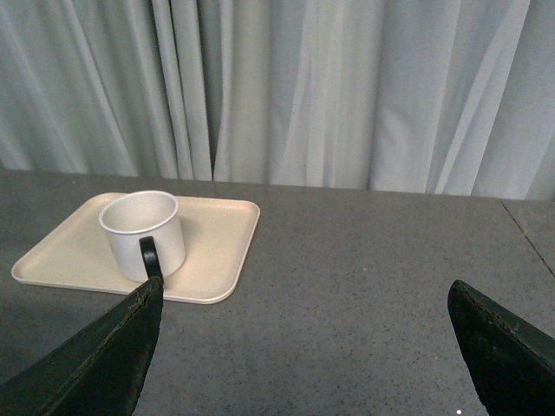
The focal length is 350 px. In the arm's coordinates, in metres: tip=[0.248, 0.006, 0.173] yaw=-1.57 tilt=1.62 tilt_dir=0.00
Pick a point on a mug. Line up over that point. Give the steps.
Mug: pixel (145, 231)
Going straight down, the gripper lands: below the picture
Error right in the picture ≈ -0.162 m
Error up in the picture ≈ 0.258 m
Picture right, in the arm's axes = (cos(yaw), sin(yaw)) = (cos(-1.57), sin(-1.57)) = (0.001, -1.000)
Picture up, in the arm's axes = (-sin(yaw), cos(yaw)) = (1.000, 0.001)
Move = error right * picture right + error up * picture up = -0.162 * (0.001, -1.000) + 0.258 * (1.000, 0.001) = (0.258, 0.162) m
Goal = tip + move = (0.248, 0.006) + (0.258, 0.162) = (0.506, 0.168) m
Distance to move = sqrt(0.258^2 + 0.162^2) = 0.305 m
Lined up before moving (within 0.02 m)? 0.305 >= 0.02, so no
